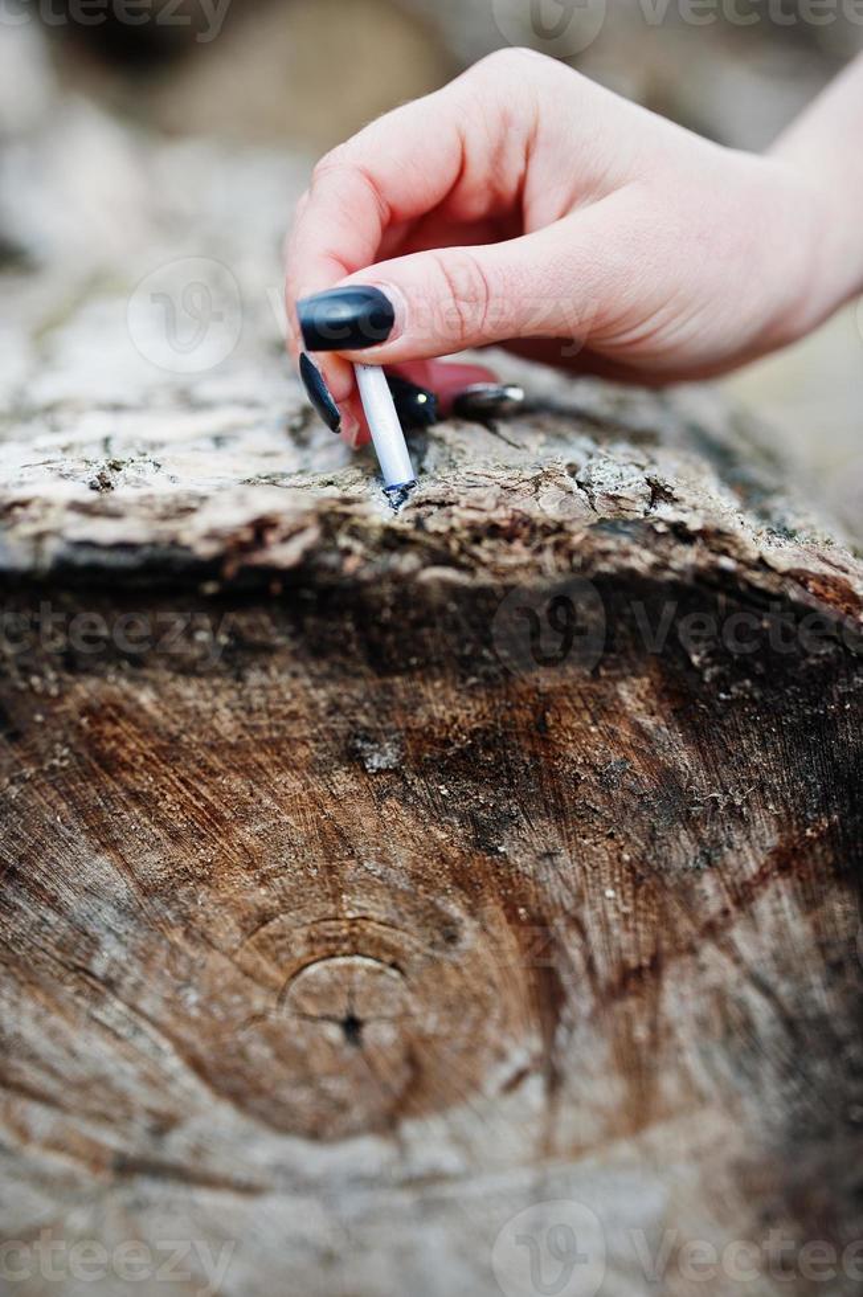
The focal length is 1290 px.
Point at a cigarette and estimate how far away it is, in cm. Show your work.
Pixel: (385, 432)
Opposite edges: (367, 365), (403, 502)
Size in the image = √((403 - 367)² + (502 - 365)²) = 142 px
Real size ≈ 2.9 cm
Depth = focal length · real size / size in the image = 1290 · 2.9 / 142 = 26.3 cm
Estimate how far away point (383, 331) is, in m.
0.259
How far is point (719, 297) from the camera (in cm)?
31.3
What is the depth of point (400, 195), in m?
0.298
